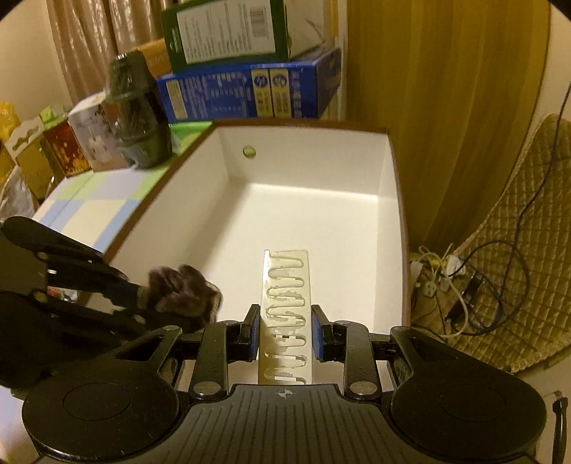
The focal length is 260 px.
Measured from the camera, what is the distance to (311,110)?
0.339 m

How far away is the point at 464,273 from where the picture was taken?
593mm

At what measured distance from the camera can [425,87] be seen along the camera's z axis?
439 millimetres

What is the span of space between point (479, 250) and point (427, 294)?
19.9 cm

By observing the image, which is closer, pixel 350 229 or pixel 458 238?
pixel 350 229

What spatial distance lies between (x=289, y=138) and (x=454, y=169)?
496mm

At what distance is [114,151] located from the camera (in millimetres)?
488

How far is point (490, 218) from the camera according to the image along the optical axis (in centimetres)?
54.3

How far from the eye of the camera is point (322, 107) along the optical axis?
35.7cm

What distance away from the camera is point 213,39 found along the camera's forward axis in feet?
0.946

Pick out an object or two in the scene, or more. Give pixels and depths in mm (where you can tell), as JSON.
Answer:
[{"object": "blue carton", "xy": [249, 93], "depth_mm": 344}, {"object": "dark green jar", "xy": [137, 110], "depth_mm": 406}, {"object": "green carton", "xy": [228, 28], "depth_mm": 271}, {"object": "counter", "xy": [89, 211], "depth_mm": 443}, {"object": "scrunchie", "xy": [183, 292]}]

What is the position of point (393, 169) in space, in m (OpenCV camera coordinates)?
(0.113, -0.081, 0.252)

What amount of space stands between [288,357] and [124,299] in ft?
0.404

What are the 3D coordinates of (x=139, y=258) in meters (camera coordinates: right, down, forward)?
(-0.146, 0.011, 0.242)

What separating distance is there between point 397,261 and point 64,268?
0.242 meters

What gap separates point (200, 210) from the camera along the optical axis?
352mm

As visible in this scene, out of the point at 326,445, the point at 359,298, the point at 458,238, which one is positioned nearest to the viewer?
the point at 326,445

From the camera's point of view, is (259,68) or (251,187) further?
(251,187)
